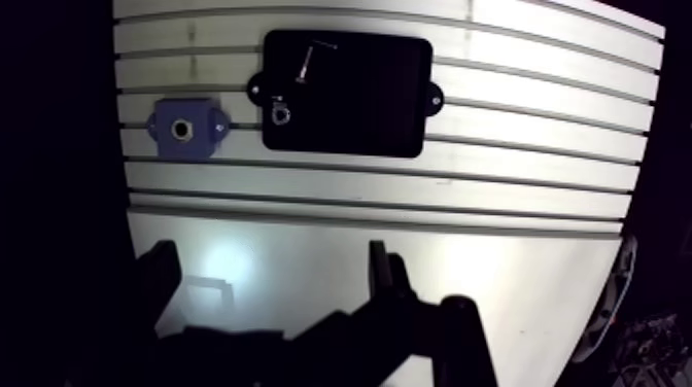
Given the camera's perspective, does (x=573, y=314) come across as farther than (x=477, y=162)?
Yes

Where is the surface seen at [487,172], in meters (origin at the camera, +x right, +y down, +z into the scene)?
(0.198, -0.043, 0.512)

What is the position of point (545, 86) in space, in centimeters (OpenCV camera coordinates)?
(27.0, -15.6, 45.8)

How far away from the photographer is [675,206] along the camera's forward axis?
1.46 metres

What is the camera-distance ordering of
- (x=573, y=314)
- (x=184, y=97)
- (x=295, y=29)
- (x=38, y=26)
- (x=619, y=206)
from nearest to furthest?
(x=38, y=26) < (x=295, y=29) < (x=184, y=97) < (x=619, y=206) < (x=573, y=314)

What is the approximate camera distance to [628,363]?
177.0 centimetres

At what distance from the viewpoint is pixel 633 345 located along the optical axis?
1787 mm

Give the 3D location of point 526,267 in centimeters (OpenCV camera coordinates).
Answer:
(28.7, 9.7, 56.0)

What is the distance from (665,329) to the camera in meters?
1.71

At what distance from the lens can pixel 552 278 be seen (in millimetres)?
568

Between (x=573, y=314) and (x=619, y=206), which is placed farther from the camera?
(x=573, y=314)

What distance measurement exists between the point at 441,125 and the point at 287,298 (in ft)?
1.11

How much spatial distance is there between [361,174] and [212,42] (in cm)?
26.0

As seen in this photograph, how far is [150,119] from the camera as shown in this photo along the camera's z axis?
1.576 feet

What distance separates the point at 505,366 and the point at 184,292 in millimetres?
587

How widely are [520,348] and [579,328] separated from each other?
0.12m

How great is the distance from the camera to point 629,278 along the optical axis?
54.5cm

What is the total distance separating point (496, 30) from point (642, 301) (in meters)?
2.10

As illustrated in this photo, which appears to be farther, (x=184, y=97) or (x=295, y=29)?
(x=184, y=97)

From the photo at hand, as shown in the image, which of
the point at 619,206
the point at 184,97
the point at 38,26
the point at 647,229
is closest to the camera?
the point at 38,26

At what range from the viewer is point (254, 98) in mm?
469

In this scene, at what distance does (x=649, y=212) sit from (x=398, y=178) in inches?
66.85

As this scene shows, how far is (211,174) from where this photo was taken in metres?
0.52
